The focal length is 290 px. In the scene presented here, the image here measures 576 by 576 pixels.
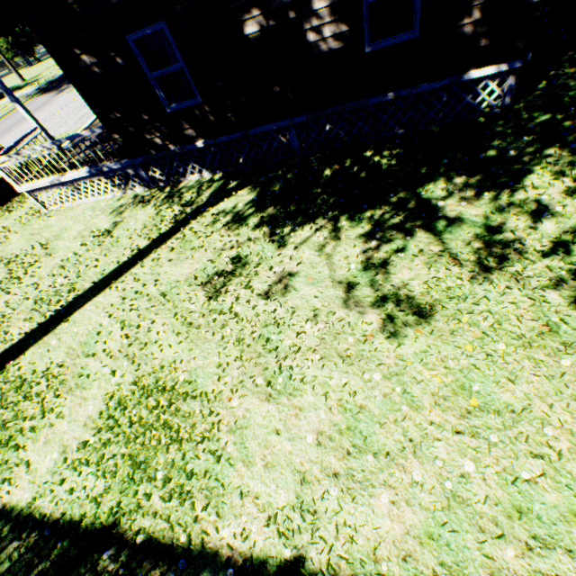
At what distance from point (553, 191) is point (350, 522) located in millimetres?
6098

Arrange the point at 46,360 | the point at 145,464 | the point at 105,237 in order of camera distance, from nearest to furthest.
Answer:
1. the point at 145,464
2. the point at 46,360
3. the point at 105,237

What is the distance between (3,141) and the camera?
71.7 ft

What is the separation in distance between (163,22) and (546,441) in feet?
31.1

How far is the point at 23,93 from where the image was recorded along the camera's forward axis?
38406 millimetres

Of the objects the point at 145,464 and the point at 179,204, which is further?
the point at 179,204

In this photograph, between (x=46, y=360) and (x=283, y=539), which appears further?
(x=46, y=360)

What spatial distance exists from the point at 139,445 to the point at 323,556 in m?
2.94

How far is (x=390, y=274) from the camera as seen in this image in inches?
195

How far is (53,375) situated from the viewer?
5.71m

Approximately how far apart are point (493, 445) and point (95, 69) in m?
10.5

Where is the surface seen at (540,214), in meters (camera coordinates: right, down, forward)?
(4.22, -1.23, 4.82)

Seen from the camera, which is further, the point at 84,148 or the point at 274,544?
the point at 84,148

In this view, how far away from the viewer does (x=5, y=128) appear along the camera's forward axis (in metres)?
25.4

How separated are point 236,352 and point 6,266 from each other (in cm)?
924

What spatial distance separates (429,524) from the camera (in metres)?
2.98

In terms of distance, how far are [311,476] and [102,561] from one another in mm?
2848

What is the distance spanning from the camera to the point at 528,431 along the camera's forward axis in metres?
3.20

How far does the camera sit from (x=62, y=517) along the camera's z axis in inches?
160

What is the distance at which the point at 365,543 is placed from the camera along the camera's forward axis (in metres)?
3.03

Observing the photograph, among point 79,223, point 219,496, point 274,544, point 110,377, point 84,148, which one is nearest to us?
point 274,544

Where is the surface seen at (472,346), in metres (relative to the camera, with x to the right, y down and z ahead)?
(2.46, 0.79, 3.85)

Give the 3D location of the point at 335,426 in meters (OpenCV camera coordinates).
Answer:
(0.62, 1.81, 3.78)
